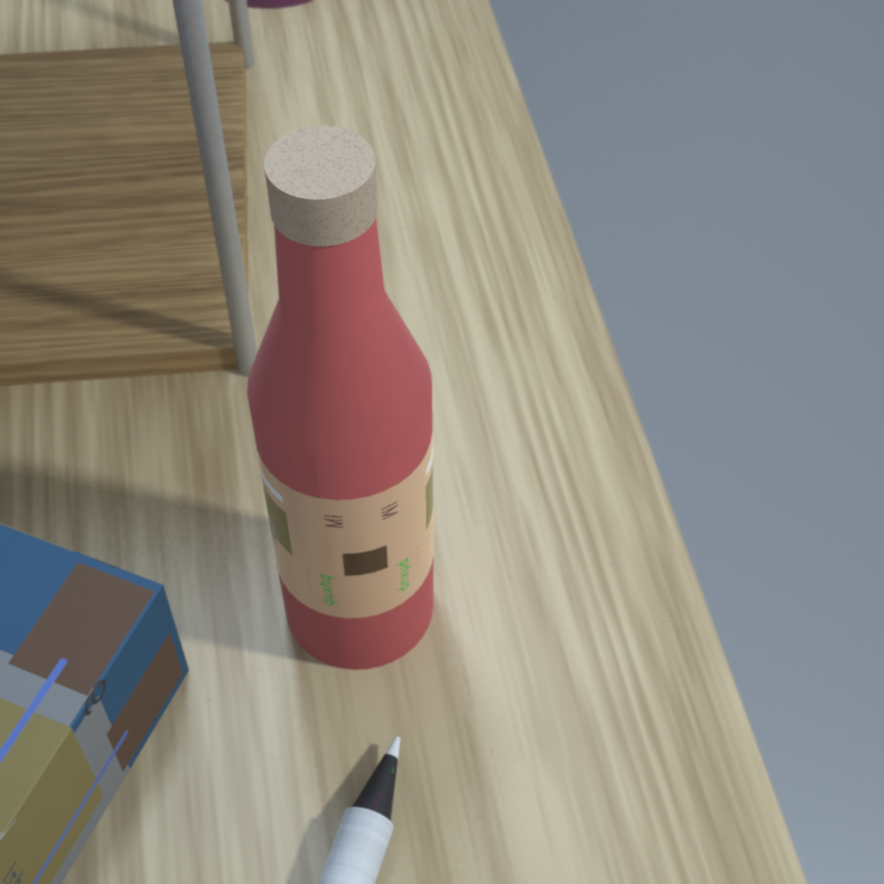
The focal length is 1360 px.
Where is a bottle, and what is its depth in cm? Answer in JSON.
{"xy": [342, 415], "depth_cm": 41.4}
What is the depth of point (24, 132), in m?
0.704
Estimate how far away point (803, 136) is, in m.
2.030
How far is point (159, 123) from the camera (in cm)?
70.9
